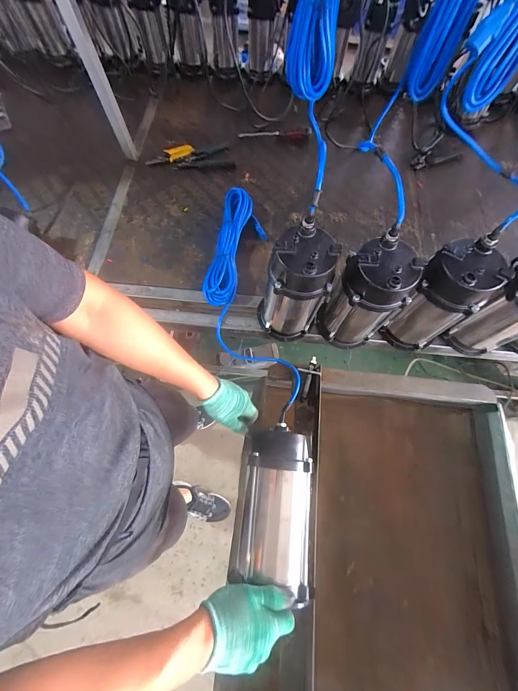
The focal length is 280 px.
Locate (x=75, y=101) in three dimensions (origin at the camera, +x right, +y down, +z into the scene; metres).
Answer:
(-0.620, -0.824, 0.932)

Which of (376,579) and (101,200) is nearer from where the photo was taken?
(376,579)

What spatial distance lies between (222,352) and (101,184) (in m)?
0.781

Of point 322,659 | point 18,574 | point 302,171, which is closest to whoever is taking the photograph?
point 18,574

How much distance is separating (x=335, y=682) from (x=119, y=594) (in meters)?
0.942

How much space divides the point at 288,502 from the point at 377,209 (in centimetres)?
81.6

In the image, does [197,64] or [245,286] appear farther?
[197,64]

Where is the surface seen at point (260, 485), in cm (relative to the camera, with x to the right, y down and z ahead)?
(0.3, 23.7, 47.0)

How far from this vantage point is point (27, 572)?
20.7 centimetres

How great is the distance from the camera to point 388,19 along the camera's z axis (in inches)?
30.98

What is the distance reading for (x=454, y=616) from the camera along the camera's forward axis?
0.569 m

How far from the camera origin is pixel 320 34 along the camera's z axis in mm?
427

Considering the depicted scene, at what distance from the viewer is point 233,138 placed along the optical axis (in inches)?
37.00

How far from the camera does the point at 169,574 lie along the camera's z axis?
1124mm

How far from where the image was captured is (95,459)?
1.021 ft

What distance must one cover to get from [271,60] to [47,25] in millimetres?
732

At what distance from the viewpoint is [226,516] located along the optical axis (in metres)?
1.160

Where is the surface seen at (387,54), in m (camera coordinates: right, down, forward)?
(0.413, -0.935, 0.889)

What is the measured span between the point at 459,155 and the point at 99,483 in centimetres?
130.5

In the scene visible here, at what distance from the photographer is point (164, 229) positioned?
794 mm

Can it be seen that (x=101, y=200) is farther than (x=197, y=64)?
No

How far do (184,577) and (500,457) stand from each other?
1.190m

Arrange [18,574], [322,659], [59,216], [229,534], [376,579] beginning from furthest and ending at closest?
[229,534] > [59,216] > [376,579] > [322,659] > [18,574]
